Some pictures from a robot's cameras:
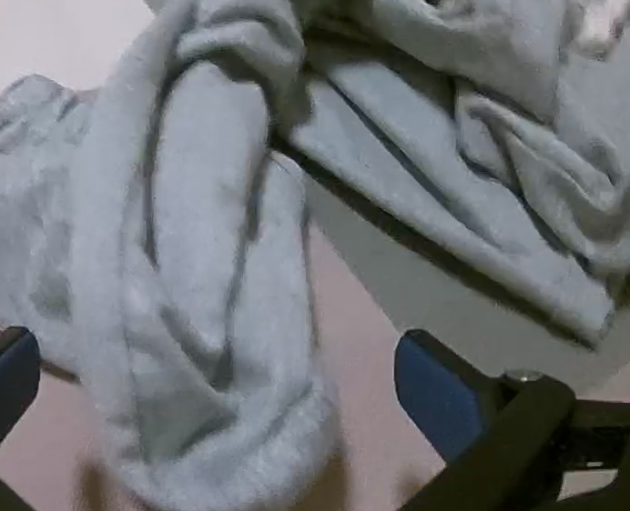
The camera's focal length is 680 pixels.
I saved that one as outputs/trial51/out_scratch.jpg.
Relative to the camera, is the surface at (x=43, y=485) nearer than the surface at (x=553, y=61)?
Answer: Yes.
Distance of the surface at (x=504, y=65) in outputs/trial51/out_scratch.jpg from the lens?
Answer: 0.242 m.
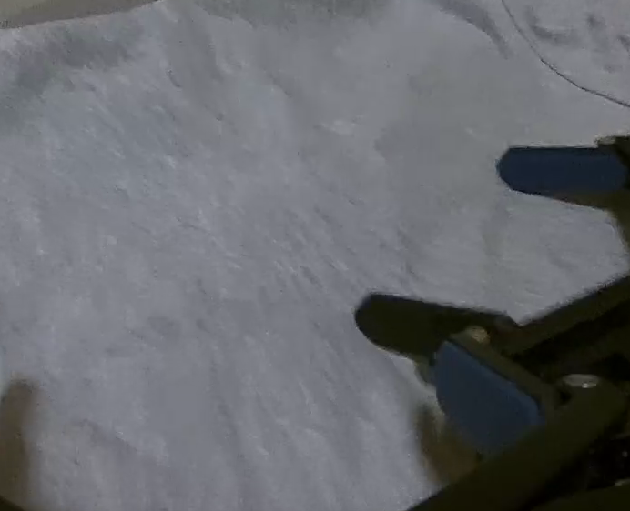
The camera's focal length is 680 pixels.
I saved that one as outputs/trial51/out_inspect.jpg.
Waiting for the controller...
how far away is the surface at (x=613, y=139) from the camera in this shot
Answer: 0.253 m.
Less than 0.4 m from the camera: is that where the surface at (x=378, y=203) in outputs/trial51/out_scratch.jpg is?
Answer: Yes.
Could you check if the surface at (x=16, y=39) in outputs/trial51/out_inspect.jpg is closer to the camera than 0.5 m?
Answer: Yes.
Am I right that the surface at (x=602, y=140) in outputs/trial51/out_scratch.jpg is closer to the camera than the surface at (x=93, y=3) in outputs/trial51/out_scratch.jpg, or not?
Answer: Yes.
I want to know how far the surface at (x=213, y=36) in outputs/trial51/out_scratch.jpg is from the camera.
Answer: 0.240 m.
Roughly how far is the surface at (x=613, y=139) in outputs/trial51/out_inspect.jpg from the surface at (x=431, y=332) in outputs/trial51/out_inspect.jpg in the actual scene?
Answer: 0.123 m.
